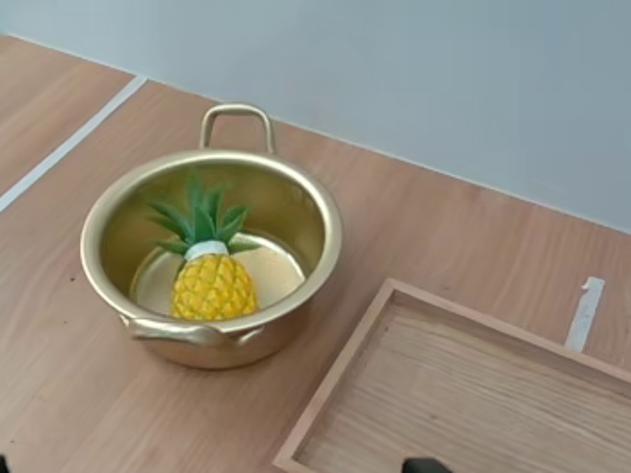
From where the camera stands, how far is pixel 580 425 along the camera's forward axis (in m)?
0.419

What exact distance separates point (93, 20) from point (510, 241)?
0.436 m

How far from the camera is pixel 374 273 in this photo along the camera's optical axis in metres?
0.514

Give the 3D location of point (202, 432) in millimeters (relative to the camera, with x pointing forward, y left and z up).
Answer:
(420, 70, -122)

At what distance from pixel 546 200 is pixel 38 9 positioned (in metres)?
0.515

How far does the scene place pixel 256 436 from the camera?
0.419m

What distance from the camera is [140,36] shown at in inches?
25.84

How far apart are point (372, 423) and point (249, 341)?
0.091 m

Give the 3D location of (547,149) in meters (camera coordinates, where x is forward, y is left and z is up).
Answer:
(0.534, -0.173, 0.064)

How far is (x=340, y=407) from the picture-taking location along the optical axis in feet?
1.393

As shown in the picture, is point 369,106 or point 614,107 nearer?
point 614,107

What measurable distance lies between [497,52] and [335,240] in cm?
18.5

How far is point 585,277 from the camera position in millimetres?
514

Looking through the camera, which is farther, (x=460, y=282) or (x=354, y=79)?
(x=354, y=79)

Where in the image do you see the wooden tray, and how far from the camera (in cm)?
(549, 447), 40.8 cm

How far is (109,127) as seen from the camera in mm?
635

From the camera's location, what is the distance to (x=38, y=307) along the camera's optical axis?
487mm
